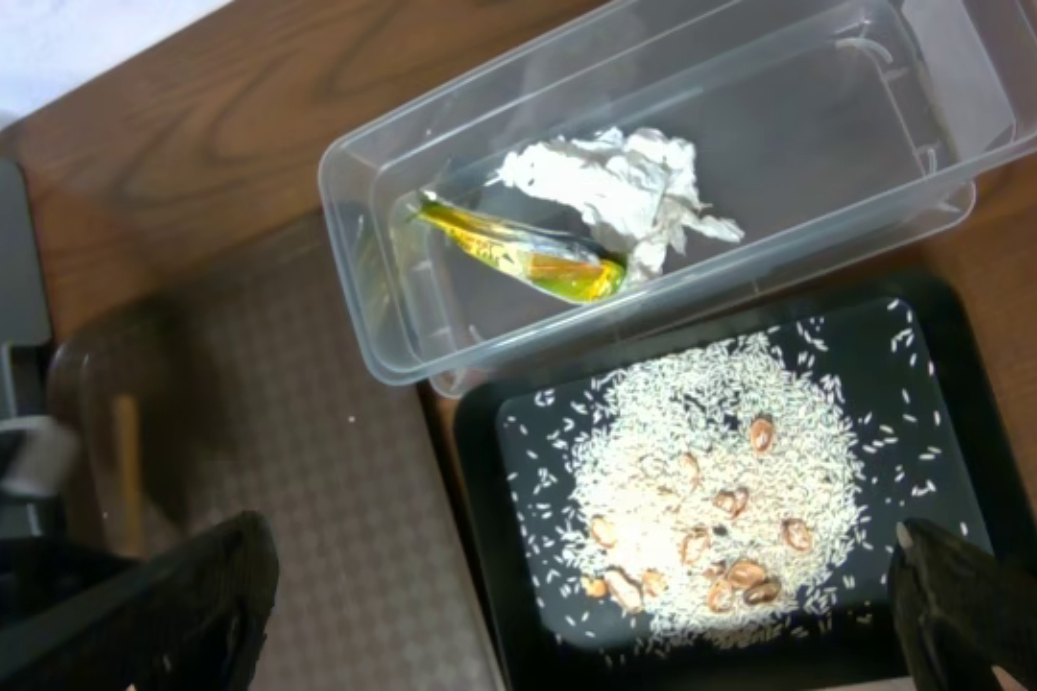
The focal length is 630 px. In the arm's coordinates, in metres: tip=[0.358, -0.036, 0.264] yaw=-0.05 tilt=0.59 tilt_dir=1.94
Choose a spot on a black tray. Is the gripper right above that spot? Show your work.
Black tray: pixel (851, 655)
Spot straight below the gripper: (700, 451)
Gap right in the picture ≈ 0.077 m
Gap up in the picture ≈ -0.105 m
Picture right, in the arm's axes = (cos(yaw), sin(yaw)) = (cos(-0.05), sin(-0.05)) = (0.999, -0.050)
Picture up, in the arm's axes = (-sin(yaw), cos(yaw)) = (0.050, 0.999)
Move = gap right · picture right + gap up · picture up = 0.077 · (0.999, -0.050) + (-0.105) · (0.050, 0.999) = (0.072, -0.109) m
Goal = tip + move = (0.358, -0.036) + (0.072, -0.109) = (0.430, -0.145) m
Length of the move = √(0.072² + (-0.109)²) = 0.131 m
Lined up (within 0.02 m)? 0.131 ≥ 0.02, so no
